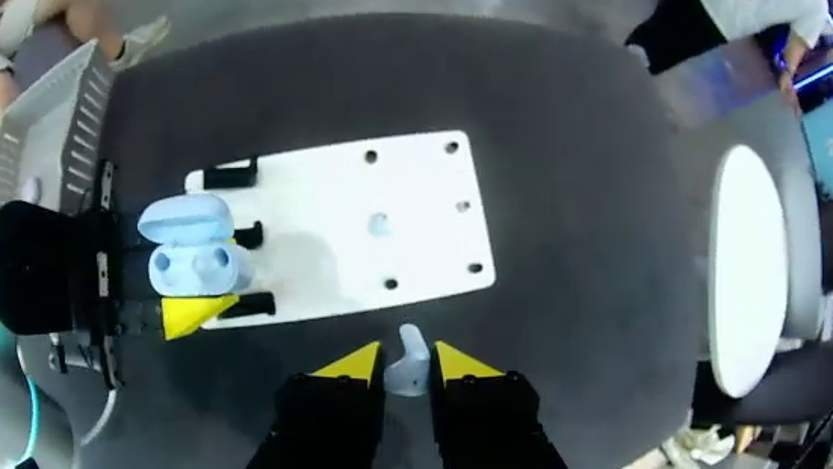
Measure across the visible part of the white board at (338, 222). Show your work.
Actual size: about 15.6 cm
Opposite edges: (327, 147), (352, 312)
Size in the image = sqrt((352 - 327)^2 + (312 - 147)^2) = 167 px
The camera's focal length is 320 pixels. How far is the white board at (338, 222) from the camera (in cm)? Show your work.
Distance = focal length * actual size / size in the image = 320 * 15.6 / 167 = 29.9 cm
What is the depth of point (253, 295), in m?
0.24
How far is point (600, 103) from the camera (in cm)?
35.3
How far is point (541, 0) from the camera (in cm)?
122.4
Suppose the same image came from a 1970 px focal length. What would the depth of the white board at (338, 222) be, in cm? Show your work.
Distance = focal length * actual size / size in the image = 1970 * 15.6 / 167 = 184.0 cm
